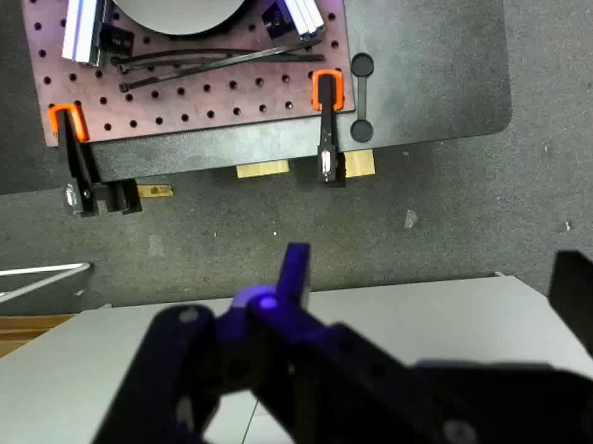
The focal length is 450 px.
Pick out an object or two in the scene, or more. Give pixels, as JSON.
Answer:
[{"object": "perforated mounting plate", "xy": [186, 105]}]

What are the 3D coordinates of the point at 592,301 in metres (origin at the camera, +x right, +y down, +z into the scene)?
(0.087, 0.024, 0.127)

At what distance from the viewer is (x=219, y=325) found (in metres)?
0.116

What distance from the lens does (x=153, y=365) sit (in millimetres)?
94

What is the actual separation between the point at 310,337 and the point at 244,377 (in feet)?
0.101

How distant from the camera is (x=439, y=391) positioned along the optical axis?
0.250ft

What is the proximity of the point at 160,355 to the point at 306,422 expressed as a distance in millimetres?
35

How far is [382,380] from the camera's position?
0.082 metres

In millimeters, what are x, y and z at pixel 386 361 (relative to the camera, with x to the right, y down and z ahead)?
(17, 27, 85)

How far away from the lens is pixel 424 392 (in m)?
0.075

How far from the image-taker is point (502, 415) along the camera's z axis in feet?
0.259

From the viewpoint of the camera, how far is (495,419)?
77 mm

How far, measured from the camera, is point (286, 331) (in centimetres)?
10.3
